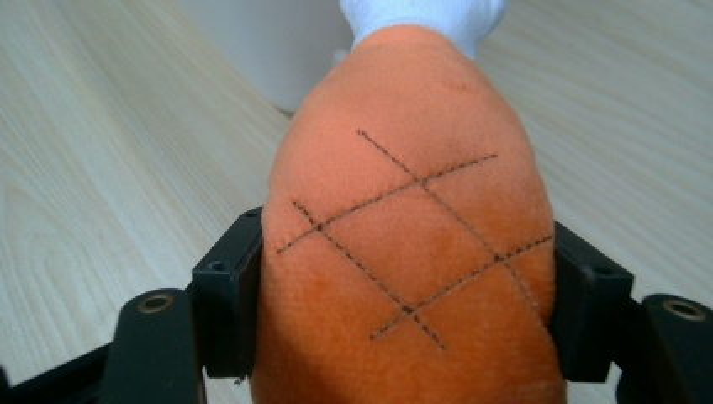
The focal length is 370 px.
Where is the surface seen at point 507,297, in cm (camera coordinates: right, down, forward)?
(2.8, 1.8, 6.8)

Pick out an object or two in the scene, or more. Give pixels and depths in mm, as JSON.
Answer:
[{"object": "plush drumstick", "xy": [407, 244], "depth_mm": 68}]

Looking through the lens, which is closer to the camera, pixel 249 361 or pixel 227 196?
pixel 249 361

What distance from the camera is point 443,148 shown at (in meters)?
0.07

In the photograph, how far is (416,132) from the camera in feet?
0.24

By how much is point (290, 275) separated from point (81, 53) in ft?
0.91

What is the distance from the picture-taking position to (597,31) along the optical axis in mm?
248

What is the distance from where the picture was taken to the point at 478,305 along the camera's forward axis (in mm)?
67

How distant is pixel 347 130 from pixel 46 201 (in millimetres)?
212

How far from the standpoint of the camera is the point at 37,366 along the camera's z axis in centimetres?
16.5

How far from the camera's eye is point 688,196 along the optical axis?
19.4cm

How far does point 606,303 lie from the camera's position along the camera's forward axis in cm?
6.6

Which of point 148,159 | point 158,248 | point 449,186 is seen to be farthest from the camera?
point 148,159

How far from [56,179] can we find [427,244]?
0.23m

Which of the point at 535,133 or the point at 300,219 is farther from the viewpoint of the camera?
the point at 535,133

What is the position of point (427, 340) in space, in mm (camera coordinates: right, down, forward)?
(13, 25, 66)

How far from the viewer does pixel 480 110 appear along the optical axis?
7.8cm
